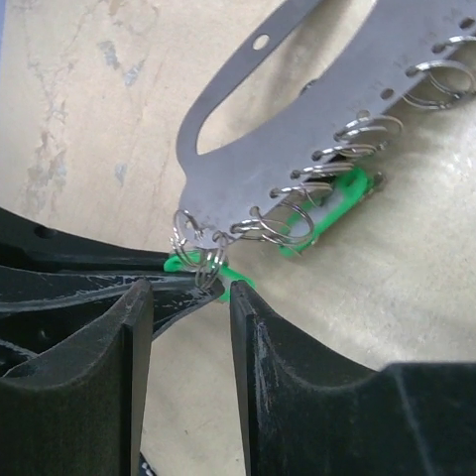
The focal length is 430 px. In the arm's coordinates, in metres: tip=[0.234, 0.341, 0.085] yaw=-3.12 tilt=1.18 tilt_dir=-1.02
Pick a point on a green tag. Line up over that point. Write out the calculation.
Green tag: at (174, 265)
Where the gripper would land: (315, 280)
Offset right in the image ~ -0.032 m
Offset up in the image ~ 0.008 m
Image right, in the arm's axes = (cos(yaw), sin(yaw)) = (cos(-3.12), sin(-3.12)) = (-1.000, -0.022)
Image up, in the arm's axes = (-sin(yaw), cos(yaw)) = (0.022, -1.000)
Move = offset right * image right + offset up * image up = -0.032 * (-1.000, -0.022) + 0.008 * (0.022, -1.000) = (0.032, -0.007) m
Target = tip + move = (0.234, 0.341) + (0.032, -0.007) = (0.266, 0.334) m
Length of the move = sqrt(0.032**2 + (-0.007)**2) = 0.033 m
Lined up to begin with (within 0.02 m)? 0.033 >= 0.02, so no
